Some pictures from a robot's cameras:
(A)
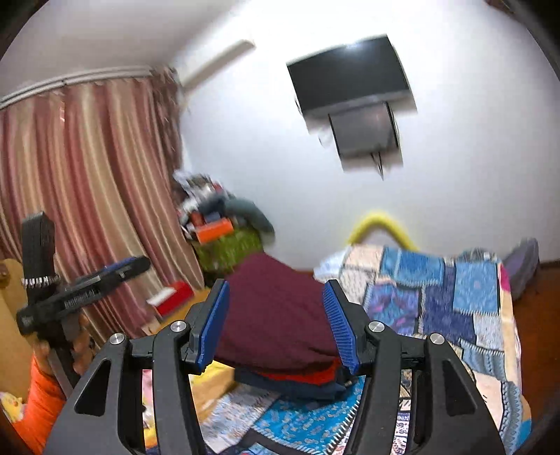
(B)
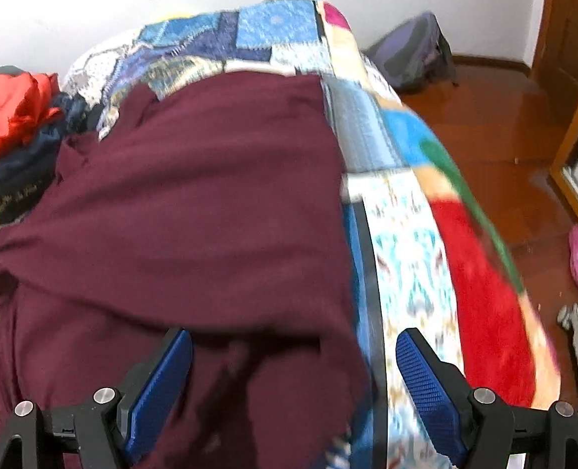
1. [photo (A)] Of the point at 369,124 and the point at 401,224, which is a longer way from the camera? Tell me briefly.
My answer is the point at 401,224.
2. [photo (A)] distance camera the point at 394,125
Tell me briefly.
It's about 1.046 m away.
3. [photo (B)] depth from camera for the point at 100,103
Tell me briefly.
Roughly 0.535 m.
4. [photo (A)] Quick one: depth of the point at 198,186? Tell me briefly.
Around 1.924 m.
